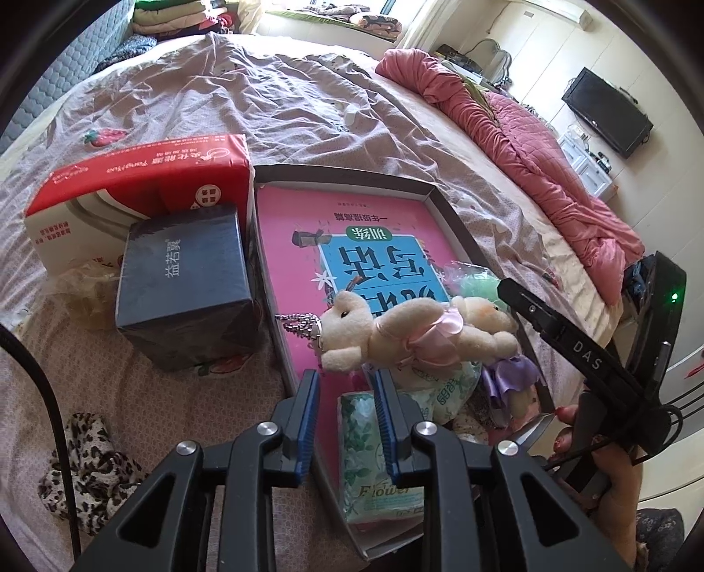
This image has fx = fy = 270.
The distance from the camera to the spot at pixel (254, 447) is 2.6 in.
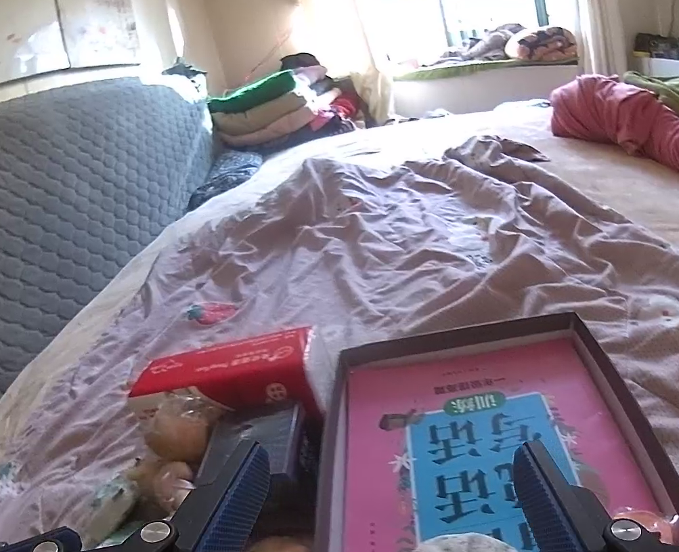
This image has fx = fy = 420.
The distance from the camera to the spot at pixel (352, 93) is 98.8 in.
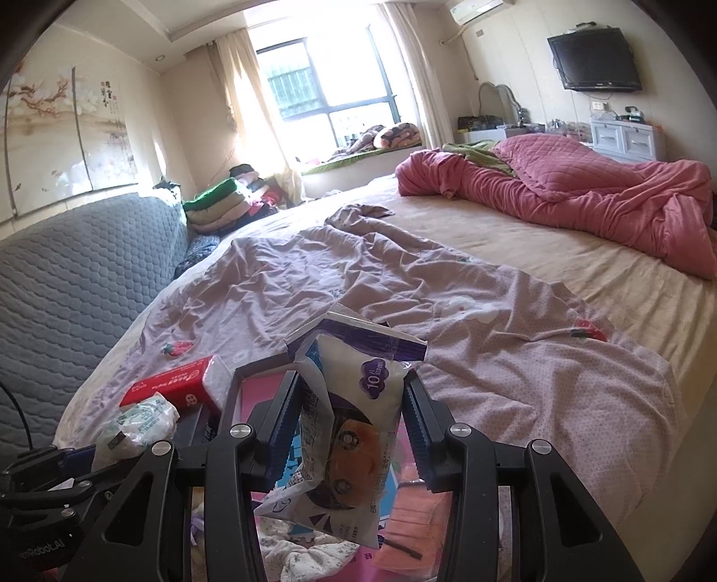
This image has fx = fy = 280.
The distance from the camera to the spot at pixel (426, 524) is 5.8 in.
